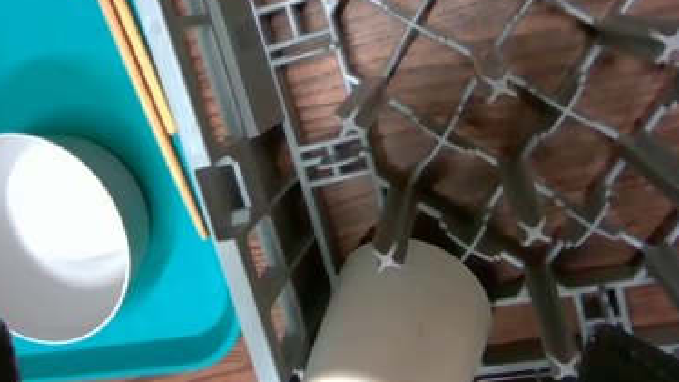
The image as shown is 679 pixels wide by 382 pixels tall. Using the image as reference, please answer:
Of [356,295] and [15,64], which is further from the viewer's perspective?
[15,64]

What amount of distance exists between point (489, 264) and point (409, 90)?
0.096 metres

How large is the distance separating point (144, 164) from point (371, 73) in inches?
5.54

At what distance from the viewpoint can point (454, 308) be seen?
10.18 inches

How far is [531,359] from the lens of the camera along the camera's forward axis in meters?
0.313

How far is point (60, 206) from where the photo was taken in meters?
0.344

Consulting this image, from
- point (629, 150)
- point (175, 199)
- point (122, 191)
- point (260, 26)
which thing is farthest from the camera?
point (175, 199)

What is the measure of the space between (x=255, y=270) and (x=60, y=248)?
0.183m

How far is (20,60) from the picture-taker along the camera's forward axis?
1.069 feet

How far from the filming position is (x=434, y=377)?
22.9 cm

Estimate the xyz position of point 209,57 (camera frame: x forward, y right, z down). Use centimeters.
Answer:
(23.3, -5.3, -5.4)

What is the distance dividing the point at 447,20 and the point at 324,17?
59 mm

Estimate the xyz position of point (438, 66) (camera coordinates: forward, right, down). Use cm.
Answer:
(28.4, 4.7, -6.0)

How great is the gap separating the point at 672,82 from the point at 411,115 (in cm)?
11.4

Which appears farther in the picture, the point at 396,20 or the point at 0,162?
the point at 0,162

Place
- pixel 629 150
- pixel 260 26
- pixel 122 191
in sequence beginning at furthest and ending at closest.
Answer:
pixel 122 191
pixel 260 26
pixel 629 150

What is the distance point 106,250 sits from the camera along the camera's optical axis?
0.349 metres

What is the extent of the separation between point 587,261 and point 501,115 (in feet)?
0.274

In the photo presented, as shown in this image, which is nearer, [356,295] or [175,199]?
[356,295]

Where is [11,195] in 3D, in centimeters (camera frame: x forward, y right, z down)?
(34.1, -19.7, 0.3)

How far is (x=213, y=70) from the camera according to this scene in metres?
0.235

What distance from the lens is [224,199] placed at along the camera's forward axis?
228 millimetres

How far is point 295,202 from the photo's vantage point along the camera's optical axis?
29.7 centimetres
